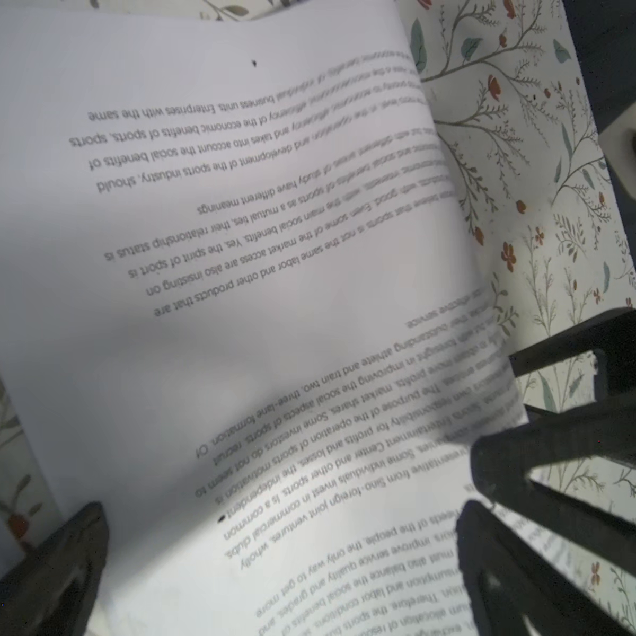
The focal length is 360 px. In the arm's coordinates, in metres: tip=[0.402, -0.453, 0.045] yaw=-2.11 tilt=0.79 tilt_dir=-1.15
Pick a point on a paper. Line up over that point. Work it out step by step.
Paper: at (190, 191)
Where the gripper would land: (235, 495)
Error right in the picture ~ -0.020 m
Error up in the picture ~ 0.093 m
Picture right, in the arm's axes = (cos(yaw), sin(yaw)) = (cos(-2.11), sin(-2.11)) = (-0.513, -0.858)
Picture up, in the arm's axes = (-sin(yaw), cos(yaw)) = (0.858, -0.513)
Move = error right * picture right + error up * picture up = -0.020 * (-0.513, -0.858) + 0.093 * (0.858, -0.513) = (0.090, -0.031) m
Goal = tip + move = (0.402, -0.453) + (0.090, -0.031) = (0.492, -0.484) m
Length of the move = sqrt(0.090**2 + (-0.031)**2) = 0.095 m
Lined up before moving (within 0.02 m)? 0.095 >= 0.02, so no
